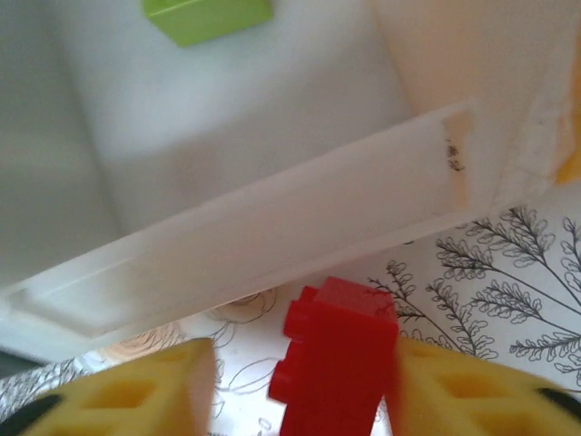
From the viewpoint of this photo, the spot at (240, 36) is 109 mm away.
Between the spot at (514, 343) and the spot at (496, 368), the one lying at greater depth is the spot at (514, 343).
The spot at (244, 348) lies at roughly 113 mm from the camera.
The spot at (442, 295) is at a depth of 100 mm.
